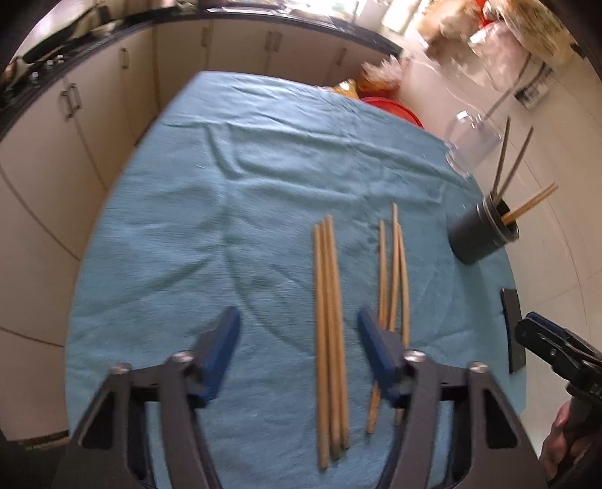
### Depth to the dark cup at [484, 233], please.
Around 24.2 centimeters.

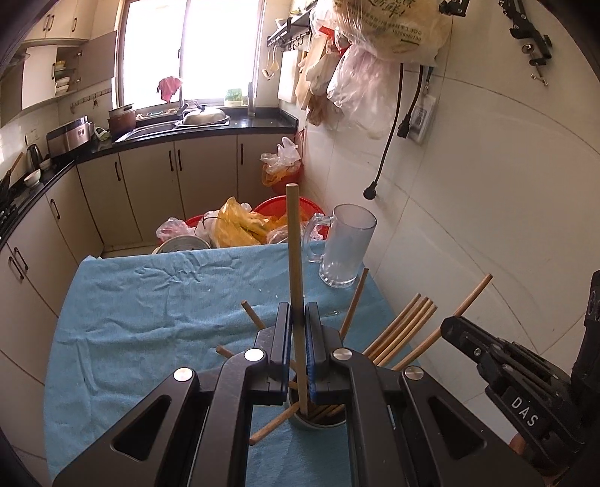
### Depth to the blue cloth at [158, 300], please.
Around 36.9 centimeters.

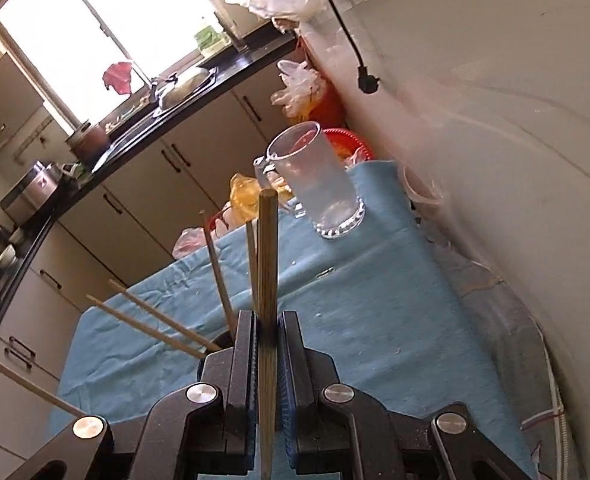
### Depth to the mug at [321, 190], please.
Around 47.9 centimeters.

